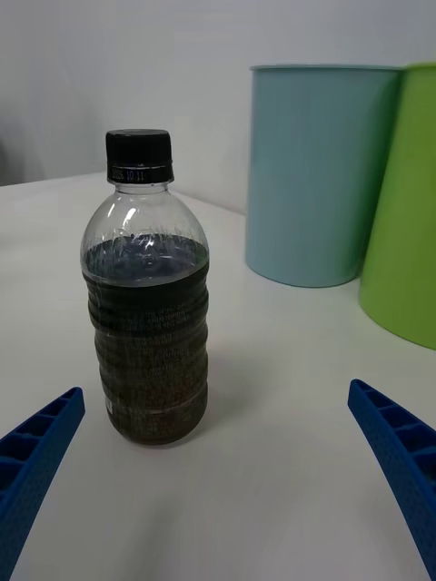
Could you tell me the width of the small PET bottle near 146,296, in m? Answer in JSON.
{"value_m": 0.062}
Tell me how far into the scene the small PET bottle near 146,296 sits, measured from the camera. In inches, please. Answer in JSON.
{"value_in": 6.7}
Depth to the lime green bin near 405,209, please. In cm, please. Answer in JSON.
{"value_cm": 29.9}
